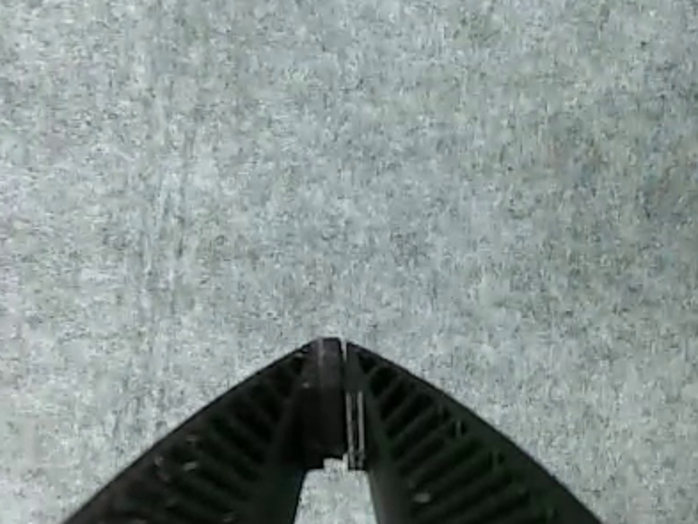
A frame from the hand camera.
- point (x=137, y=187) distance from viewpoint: 25.4 cm.
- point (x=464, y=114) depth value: 24.6 cm.
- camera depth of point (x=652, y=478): 24.4 cm.
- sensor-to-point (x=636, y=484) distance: 24.4 cm.
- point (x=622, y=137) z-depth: 24.3 cm.
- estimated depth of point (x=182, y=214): 25.3 cm.
